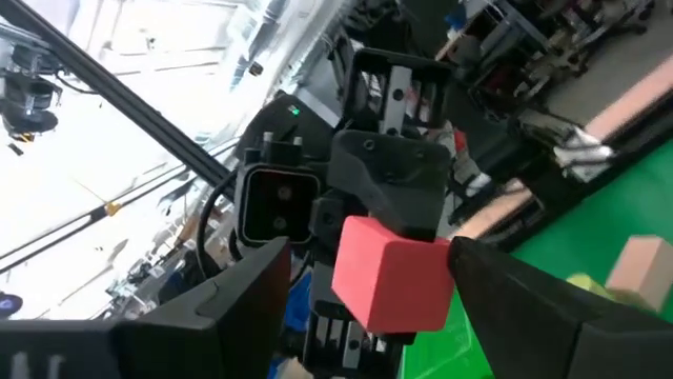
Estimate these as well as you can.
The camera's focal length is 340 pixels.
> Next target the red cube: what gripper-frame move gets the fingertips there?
Right: 0.2 inches, down: 0.1 inches, back: 0.3 inches.
